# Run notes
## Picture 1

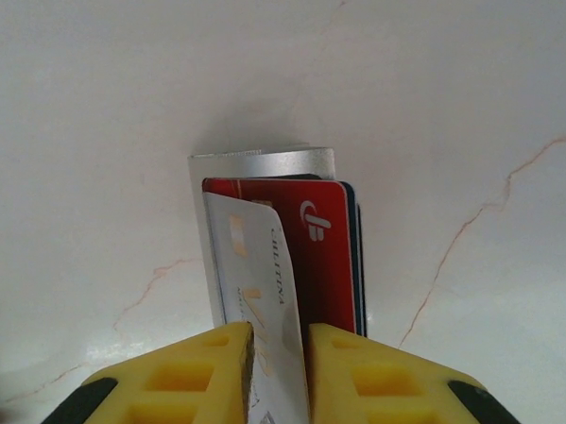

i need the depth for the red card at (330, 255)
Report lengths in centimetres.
Looks like 9.0 centimetres.
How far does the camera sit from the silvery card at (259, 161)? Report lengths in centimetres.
About 10.3 centimetres from the camera.
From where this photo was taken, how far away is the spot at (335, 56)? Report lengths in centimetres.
Approximately 13.1 centimetres.
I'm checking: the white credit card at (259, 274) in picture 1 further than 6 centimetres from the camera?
Yep.
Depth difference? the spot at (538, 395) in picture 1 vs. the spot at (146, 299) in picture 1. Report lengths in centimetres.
That's about 2.8 centimetres.
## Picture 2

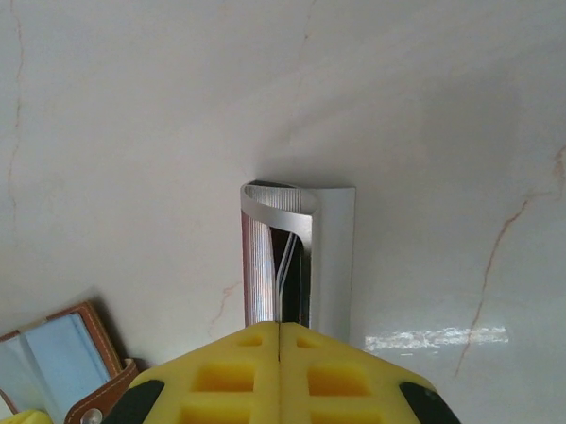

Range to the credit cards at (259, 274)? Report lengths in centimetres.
14.6 centimetres, roughly.
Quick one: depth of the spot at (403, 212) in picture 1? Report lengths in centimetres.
It's roughly 14.5 centimetres from the lens.
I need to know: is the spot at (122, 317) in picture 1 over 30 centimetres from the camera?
Nope.
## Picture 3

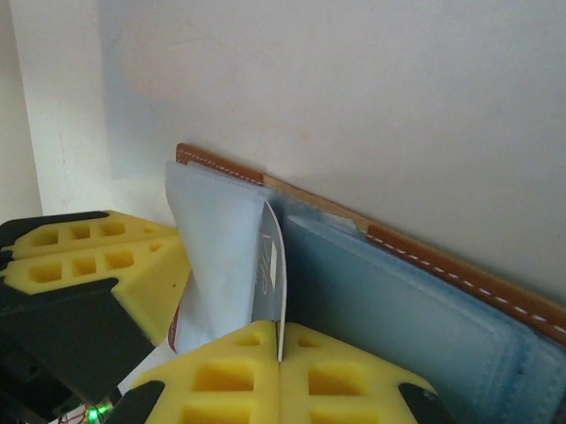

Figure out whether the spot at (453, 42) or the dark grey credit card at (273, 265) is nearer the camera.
The spot at (453, 42).
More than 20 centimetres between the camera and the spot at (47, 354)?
Nope.
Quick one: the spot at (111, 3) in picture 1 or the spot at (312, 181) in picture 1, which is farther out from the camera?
I'd go with the spot at (111, 3) in picture 1.
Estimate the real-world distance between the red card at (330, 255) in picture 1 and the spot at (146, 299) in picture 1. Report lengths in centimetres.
They're about 8.5 centimetres apart.
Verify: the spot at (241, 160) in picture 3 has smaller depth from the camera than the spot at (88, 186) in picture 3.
Yep.
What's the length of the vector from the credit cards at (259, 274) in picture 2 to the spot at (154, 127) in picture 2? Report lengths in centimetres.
approx 8.8 centimetres
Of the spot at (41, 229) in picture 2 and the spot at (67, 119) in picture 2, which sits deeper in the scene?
The spot at (41, 229) in picture 2 is further.
